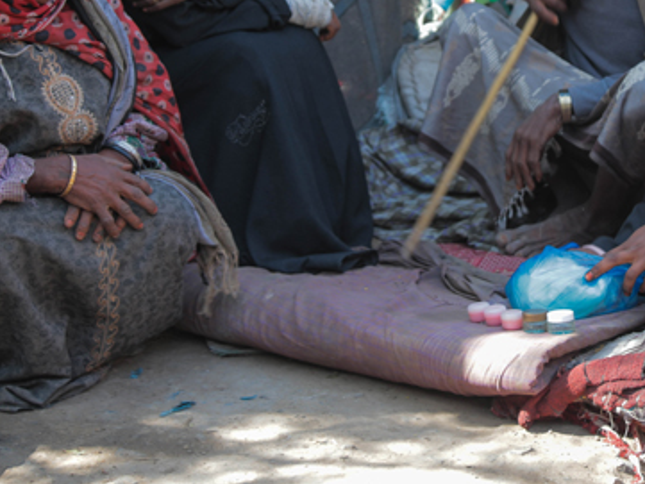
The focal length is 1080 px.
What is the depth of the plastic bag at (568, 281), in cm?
273.0
